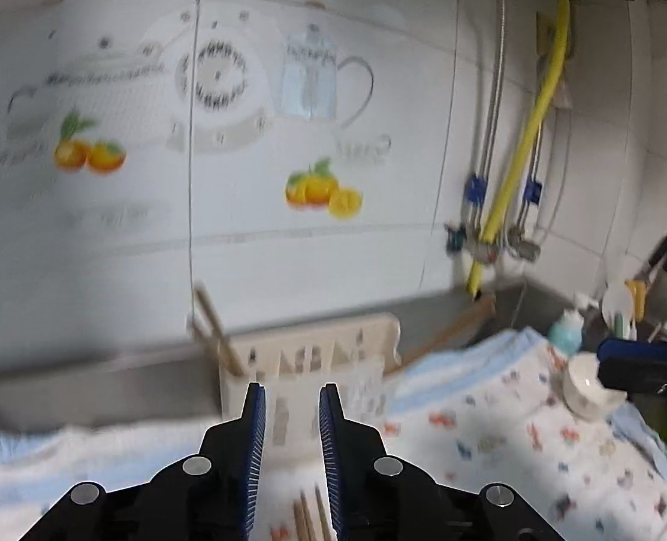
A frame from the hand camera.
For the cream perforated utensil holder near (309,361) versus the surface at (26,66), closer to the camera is the surface at (26,66).
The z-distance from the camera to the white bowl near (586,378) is 0.52 meters.
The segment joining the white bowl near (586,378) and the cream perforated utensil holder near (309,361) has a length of 0.50 meters.
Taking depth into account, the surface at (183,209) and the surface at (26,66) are 0.21 meters apart.
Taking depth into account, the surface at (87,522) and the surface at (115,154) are 0.31 meters apart.
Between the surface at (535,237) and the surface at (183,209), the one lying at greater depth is the surface at (535,237).
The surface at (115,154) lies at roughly 0.27 meters from the camera.
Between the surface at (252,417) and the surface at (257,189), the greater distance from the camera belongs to the surface at (257,189).
